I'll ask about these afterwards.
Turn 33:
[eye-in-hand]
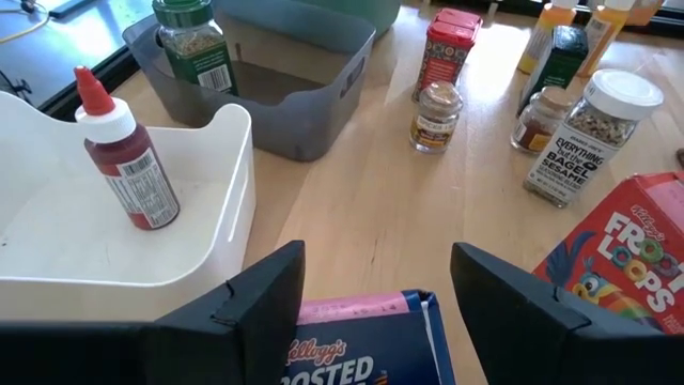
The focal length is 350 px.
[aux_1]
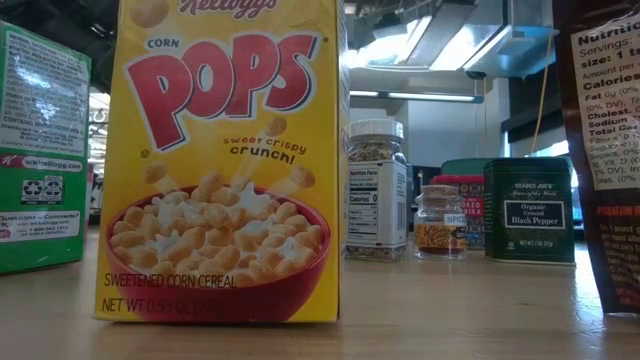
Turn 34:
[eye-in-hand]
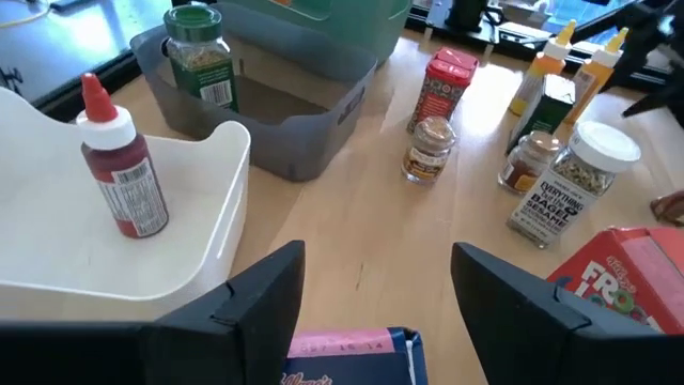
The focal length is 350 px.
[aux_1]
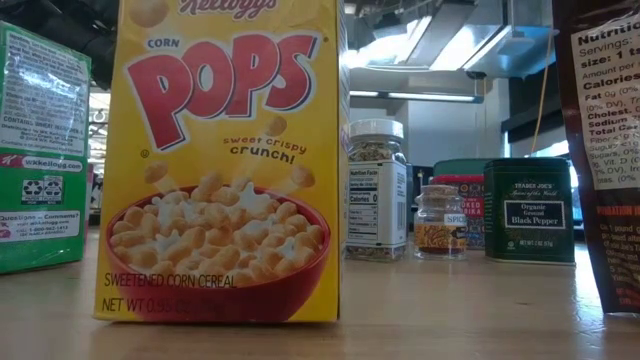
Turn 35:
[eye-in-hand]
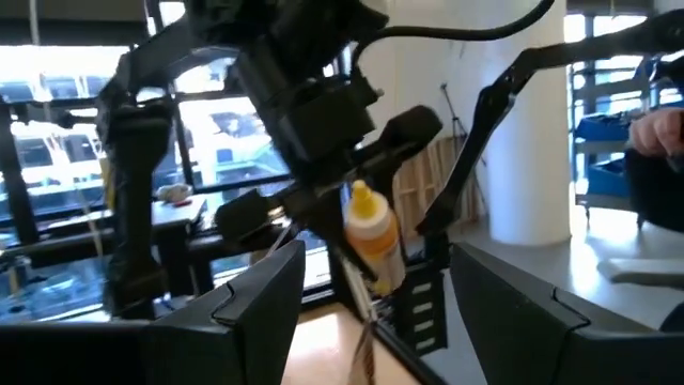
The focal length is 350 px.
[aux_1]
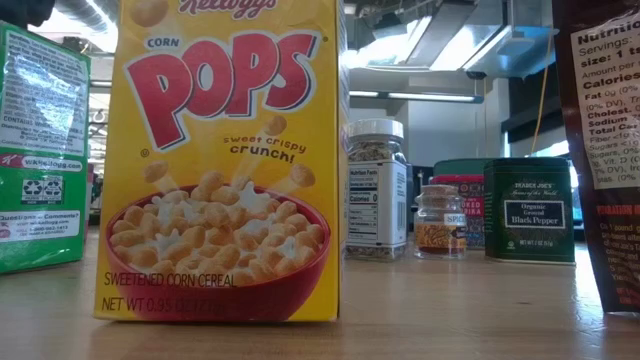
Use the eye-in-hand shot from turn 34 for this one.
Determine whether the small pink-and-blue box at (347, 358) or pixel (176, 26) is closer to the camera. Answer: The small pink-and-blue box at (347, 358)
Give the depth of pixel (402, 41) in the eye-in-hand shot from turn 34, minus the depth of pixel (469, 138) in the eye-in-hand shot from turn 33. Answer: 218 millimetres
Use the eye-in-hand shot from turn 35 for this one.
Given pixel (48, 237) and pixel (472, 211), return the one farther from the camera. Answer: Pixel (472, 211)
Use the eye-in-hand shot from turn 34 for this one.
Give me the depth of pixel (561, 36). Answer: 401 millimetres
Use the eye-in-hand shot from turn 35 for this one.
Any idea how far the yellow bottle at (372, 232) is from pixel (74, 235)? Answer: 1070 millimetres
